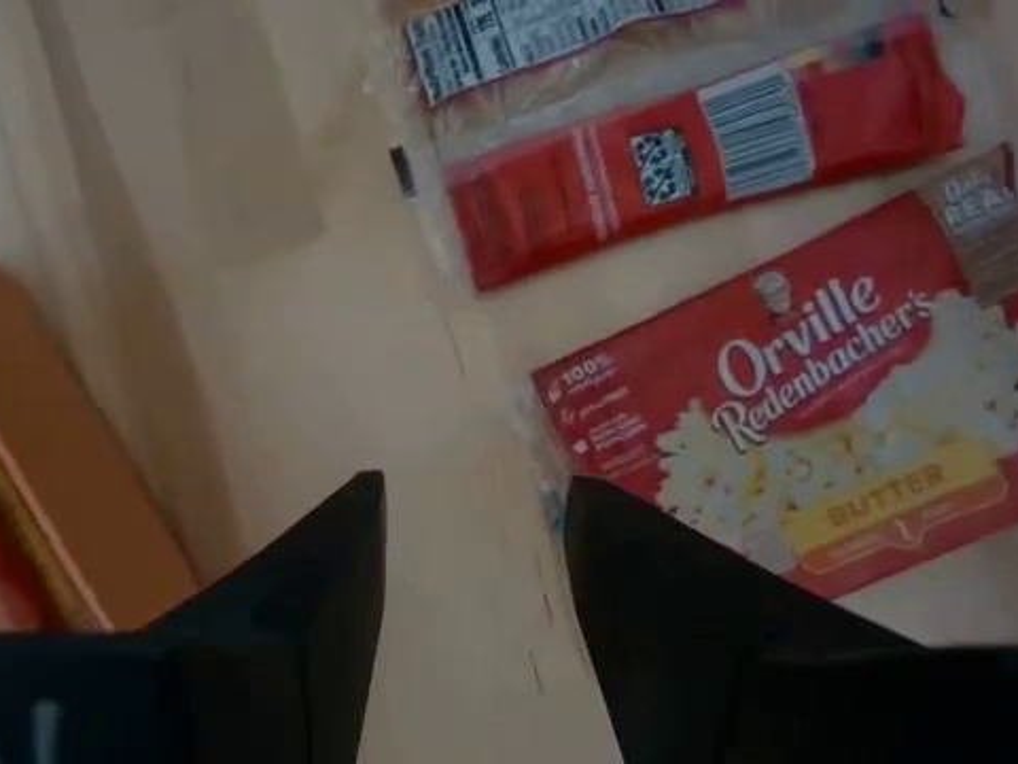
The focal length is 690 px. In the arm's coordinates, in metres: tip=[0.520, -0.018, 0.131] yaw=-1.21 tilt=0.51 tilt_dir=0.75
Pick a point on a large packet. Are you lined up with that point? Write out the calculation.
Large packet: at (845, 425)
Spot straight below the gripper: (535, 489)
Offset right in the picture ≈ 0.095 m
Offset up in the picture ≈ 0.019 m
Picture right, in the arm's axes = (cos(yaw), sin(yaw)) = (cos(-1.21), sin(-1.21)) = (0.353, -0.936)
Picture up, in the arm's axes = (-sin(yaw), cos(yaw)) = (0.936, 0.353)
Move = offset right × picture right + offset up × picture up = 0.095 × (0.353, -0.936) + 0.019 × (0.936, 0.353) = (0.051, -0.082) m
New position = tip + move = (0.520, -0.018) + (0.051, -0.082) = (0.571, -0.100) m
Length of the move = √(0.051² + (-0.082)²) = 0.097 m
Lined up (within 0.02 m)? 0.097 ≥ 0.02, so no
